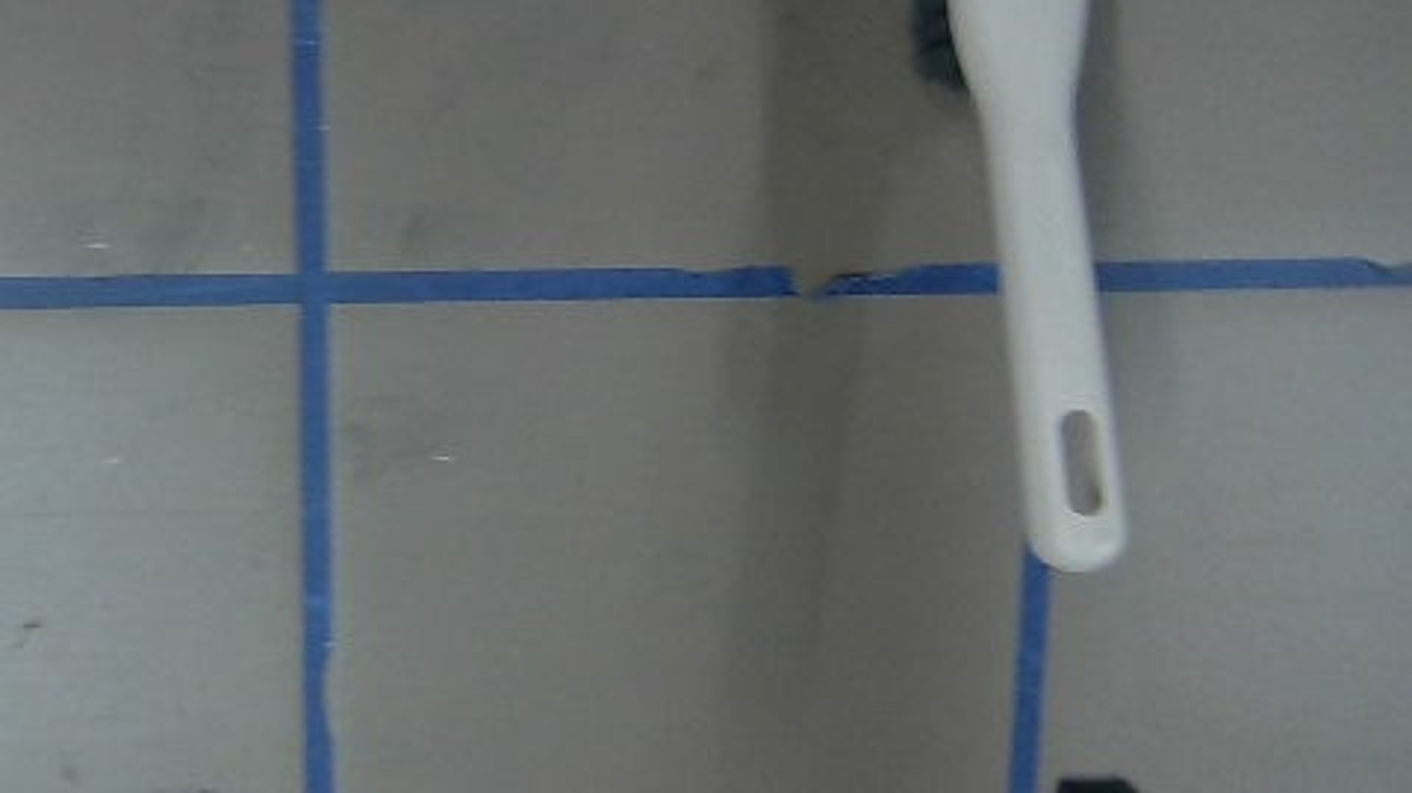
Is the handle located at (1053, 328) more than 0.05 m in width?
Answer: No
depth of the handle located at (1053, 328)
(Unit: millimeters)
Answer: Seen from the camera, the handle located at (1053, 328) lies at a depth of 370 mm.
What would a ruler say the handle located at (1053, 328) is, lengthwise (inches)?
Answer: Based on the photo, the length of the handle located at (1053, 328) is estimated at 4.9 in.
